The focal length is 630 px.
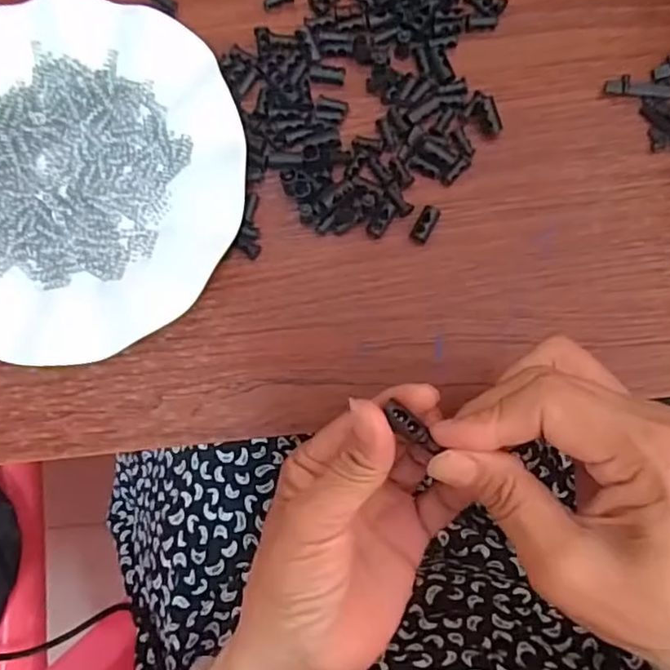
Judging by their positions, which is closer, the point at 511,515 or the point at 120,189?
the point at 511,515

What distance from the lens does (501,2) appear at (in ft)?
1.101

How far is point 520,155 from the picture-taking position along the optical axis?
13.13 inches

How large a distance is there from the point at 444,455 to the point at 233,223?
15.9cm

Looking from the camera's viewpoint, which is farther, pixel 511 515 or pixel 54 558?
pixel 54 558

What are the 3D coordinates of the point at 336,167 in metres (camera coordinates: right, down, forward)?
(0.001, -0.088, 0.331)

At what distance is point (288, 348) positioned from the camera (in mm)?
328

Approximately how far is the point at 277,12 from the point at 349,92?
0.206 ft

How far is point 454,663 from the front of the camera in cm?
31.4

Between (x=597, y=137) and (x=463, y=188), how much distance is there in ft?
0.254

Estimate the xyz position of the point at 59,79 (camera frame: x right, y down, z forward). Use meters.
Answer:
(-0.144, -0.134, 0.332)

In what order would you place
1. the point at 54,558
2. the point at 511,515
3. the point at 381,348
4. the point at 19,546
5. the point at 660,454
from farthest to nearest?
the point at 54,558 → the point at 19,546 → the point at 381,348 → the point at 511,515 → the point at 660,454

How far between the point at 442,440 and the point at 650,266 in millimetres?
173

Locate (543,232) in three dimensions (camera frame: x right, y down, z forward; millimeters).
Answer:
(110, -54, 330)

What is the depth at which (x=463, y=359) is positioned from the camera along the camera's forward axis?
1.056 feet

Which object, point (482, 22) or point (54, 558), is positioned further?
point (54, 558)

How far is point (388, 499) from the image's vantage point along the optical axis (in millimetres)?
292

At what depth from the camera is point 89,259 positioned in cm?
32.5

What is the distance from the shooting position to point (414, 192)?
33.2 cm

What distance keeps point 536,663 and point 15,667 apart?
435mm

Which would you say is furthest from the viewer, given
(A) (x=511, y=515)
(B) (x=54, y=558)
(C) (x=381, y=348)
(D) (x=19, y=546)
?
(B) (x=54, y=558)

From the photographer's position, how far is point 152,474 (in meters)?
0.479

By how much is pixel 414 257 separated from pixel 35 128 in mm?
209
